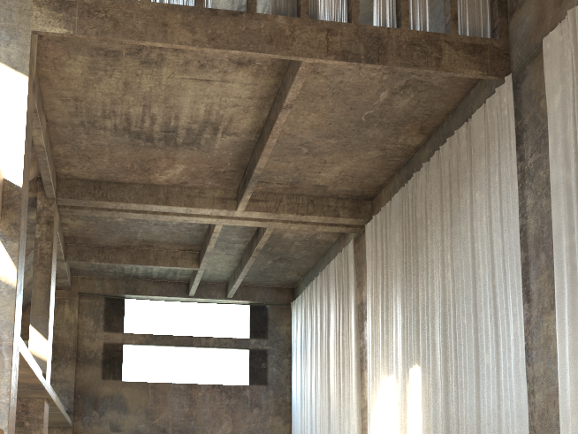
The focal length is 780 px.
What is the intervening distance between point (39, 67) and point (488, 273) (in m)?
8.90

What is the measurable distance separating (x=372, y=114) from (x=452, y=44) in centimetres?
278

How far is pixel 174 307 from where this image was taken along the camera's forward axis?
188 ft

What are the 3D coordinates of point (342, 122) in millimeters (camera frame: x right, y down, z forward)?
(1094, -1914, 16999)

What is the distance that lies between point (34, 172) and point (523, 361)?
12.3 m

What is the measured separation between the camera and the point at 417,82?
15.5 m

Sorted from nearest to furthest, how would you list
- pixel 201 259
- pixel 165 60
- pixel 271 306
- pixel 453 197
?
1. pixel 165 60
2. pixel 453 197
3. pixel 201 259
4. pixel 271 306

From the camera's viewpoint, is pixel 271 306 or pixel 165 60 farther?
pixel 271 306

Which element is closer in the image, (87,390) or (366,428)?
(366,428)

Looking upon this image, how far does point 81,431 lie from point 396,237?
14396mm

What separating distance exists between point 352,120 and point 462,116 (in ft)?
7.34

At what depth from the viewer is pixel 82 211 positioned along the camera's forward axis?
66.3 feet

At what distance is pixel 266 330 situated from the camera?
95.5 feet

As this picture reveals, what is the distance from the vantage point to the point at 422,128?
17307mm

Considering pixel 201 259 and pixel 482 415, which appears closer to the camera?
pixel 482 415

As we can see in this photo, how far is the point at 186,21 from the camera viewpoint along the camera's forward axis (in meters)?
13.3

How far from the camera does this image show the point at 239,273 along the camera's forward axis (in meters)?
26.2

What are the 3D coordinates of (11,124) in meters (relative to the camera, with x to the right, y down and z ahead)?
(-4.22, -1.40, 12.07)

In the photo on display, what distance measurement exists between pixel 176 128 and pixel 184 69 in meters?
2.40

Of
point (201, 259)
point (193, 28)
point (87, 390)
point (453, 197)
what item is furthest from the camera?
point (87, 390)

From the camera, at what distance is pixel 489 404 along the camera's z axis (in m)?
13.1

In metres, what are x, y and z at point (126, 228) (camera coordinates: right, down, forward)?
(-4.79, 0.32, 23.10)

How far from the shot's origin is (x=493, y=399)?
12991 millimetres
